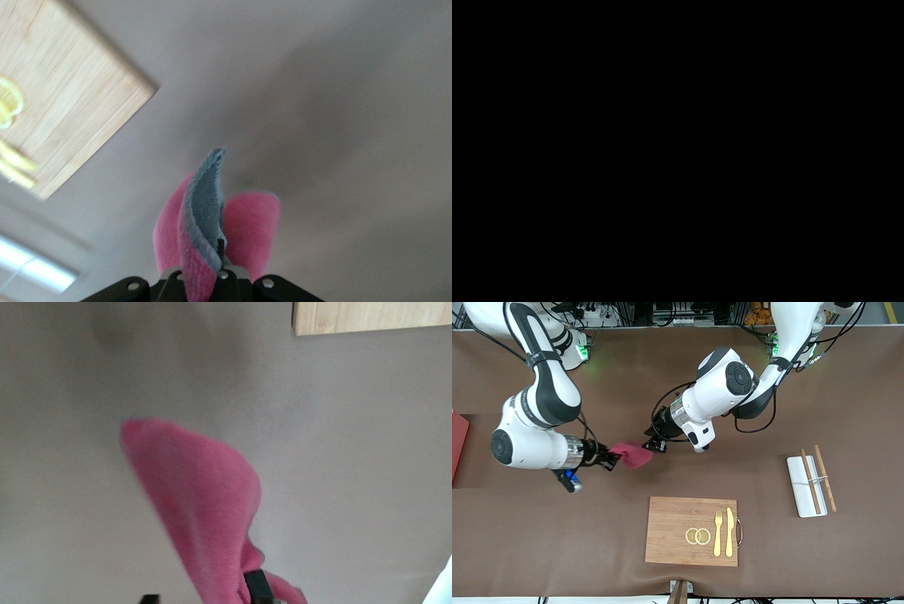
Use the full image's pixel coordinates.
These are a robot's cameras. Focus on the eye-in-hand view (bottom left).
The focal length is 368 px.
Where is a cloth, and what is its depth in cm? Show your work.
Location: (199, 509)
Endpoints: (175, 548), (259, 503)
Span in pixels = √((259 − 175)² + (548 − 503)²) = 95 px
Actual span ≈ 5.7 cm
Depth = focal length × actual span / span in pixels = 368 × 5.7 / 95 = 22.1 cm
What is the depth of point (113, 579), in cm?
70.1
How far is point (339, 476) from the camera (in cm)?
55.3
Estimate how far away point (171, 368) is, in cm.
40.4
